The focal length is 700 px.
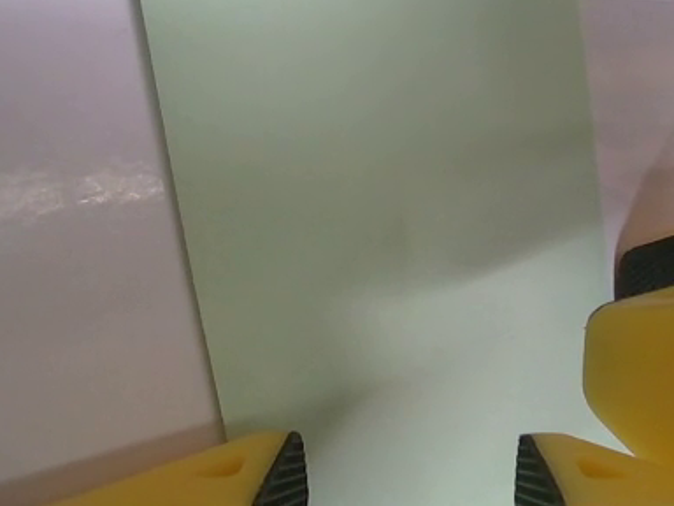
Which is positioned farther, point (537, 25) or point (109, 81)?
point (537, 25)

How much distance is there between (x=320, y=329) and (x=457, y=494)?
0.044 metres

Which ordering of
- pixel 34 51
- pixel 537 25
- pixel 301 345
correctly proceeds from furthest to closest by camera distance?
pixel 537 25
pixel 301 345
pixel 34 51

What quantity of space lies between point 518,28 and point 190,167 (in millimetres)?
72

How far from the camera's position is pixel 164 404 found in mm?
91

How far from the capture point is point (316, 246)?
10.3 centimetres

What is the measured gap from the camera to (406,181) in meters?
0.113

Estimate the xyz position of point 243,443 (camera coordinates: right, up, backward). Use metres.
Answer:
(-0.011, -0.023, -0.088)

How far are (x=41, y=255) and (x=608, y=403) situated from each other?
77 mm

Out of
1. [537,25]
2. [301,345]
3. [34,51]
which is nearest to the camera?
[34,51]

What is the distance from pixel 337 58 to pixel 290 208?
2.4 cm

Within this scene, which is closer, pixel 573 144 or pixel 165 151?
pixel 165 151

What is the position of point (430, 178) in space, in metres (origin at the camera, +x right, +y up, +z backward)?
(0.016, 0.013, -0.116)

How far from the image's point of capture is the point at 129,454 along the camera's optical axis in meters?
0.088

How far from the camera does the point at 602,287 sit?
0.149 metres

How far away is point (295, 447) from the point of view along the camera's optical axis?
0.091m

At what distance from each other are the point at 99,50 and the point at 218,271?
3.1 cm

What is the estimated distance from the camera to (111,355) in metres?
0.086

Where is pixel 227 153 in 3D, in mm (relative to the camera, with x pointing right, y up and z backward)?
(-14, 13, -93)

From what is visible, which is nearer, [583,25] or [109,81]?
[109,81]

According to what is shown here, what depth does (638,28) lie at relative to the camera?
153 millimetres

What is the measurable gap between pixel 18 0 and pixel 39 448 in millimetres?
50

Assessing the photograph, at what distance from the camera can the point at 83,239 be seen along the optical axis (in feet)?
0.273
